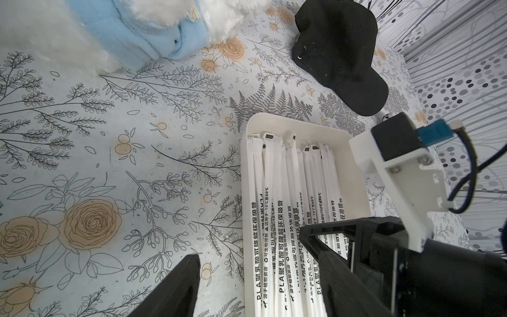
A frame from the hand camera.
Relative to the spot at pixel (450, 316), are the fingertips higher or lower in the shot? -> higher
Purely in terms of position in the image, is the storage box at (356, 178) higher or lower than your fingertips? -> higher
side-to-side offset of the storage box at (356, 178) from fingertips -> 15.0 cm to the right
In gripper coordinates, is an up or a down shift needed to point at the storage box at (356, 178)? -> down
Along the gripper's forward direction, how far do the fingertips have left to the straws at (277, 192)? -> about 12.3 cm
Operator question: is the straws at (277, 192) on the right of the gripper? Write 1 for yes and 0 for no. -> 1
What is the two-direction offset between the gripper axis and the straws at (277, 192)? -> 2.7 cm to the right; 4.9 cm down
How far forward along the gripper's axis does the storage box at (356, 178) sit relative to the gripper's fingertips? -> about 16.4 cm
